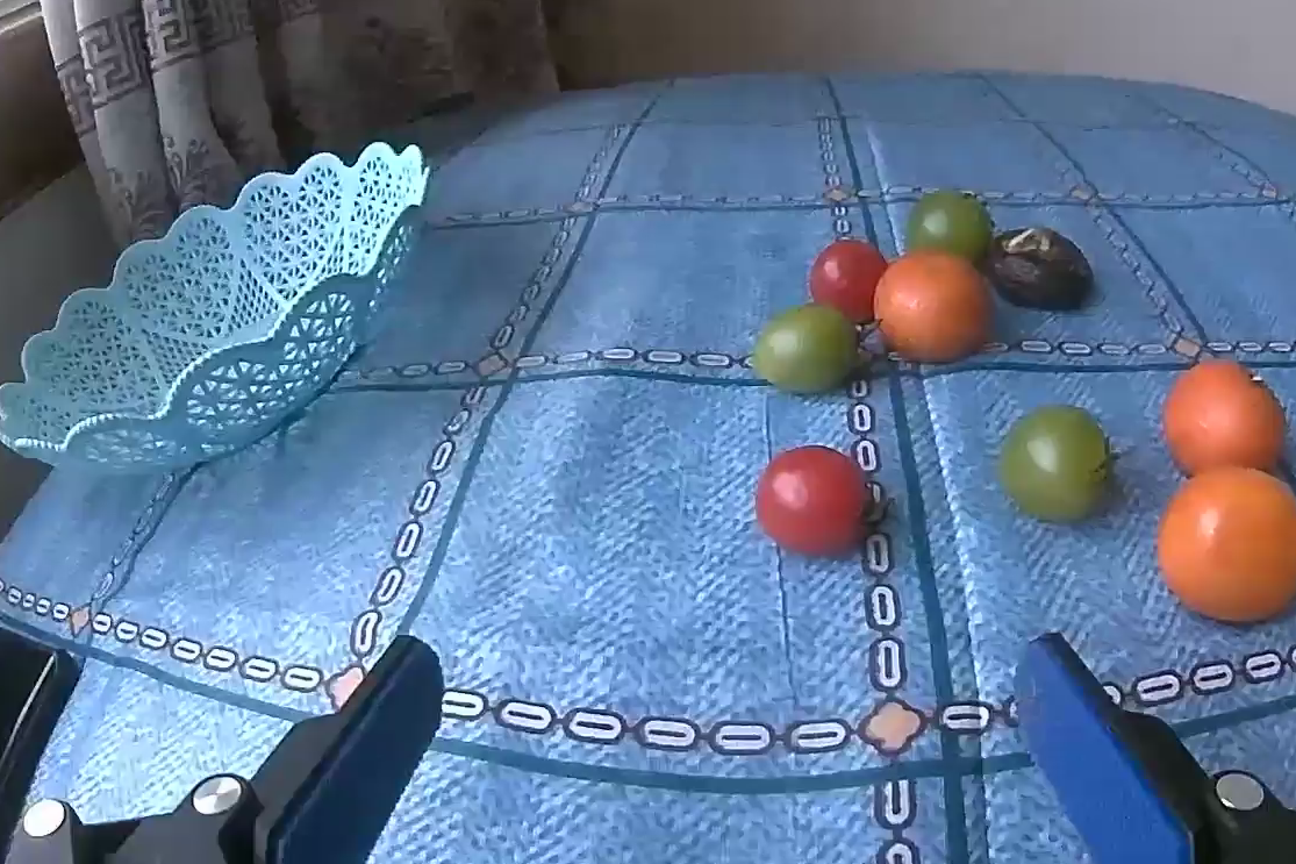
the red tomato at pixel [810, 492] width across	26 mm
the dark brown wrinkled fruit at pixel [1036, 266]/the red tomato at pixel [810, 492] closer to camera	the red tomato
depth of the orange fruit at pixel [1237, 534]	128 mm
